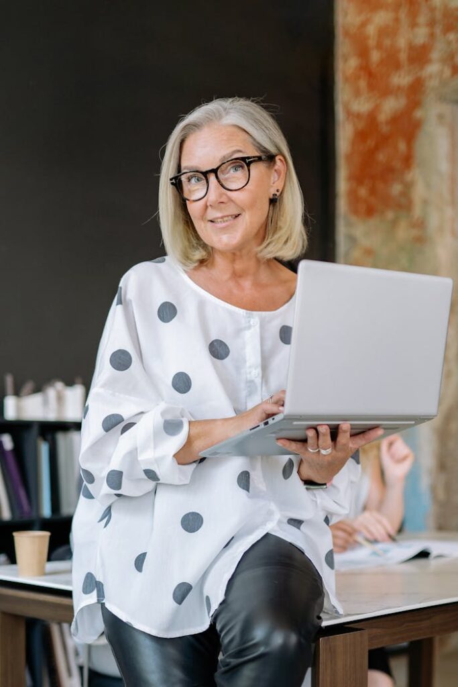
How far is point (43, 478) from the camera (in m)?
3.52
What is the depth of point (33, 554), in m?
1.95
